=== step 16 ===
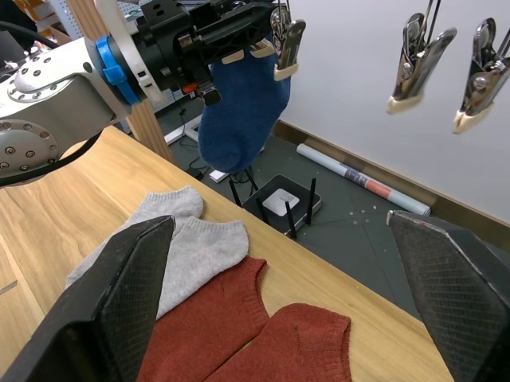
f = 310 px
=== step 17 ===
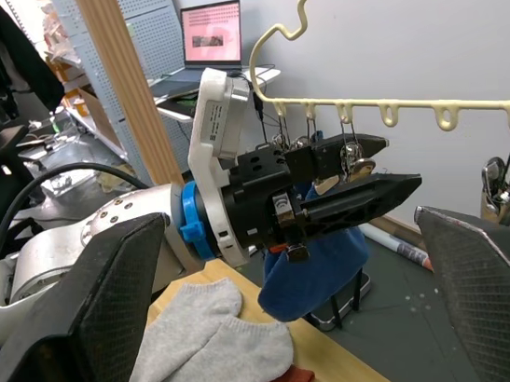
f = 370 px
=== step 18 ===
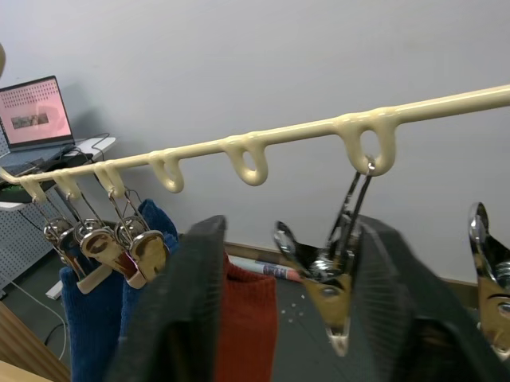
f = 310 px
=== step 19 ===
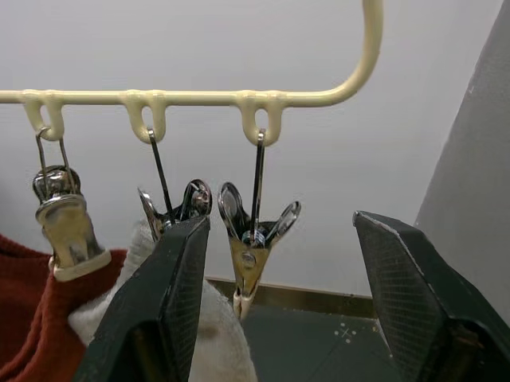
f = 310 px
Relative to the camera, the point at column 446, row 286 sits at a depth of 6.5 centimeters.
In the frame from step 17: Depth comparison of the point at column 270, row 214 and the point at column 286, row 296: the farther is the point at column 286, row 296.
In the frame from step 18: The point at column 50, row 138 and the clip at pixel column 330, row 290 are 123.9 centimeters apart.
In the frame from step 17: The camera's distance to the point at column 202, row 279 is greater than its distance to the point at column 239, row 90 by 29.2 centimeters.
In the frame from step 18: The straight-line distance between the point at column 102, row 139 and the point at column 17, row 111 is 30.1 centimeters.
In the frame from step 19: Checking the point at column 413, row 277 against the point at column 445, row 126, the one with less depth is the point at column 413, row 277.
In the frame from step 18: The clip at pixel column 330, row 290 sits 9.8 centimeters from the camera.
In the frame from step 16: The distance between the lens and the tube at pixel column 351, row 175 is 122.9 centimeters.
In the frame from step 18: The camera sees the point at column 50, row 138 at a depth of 107.4 centimeters.
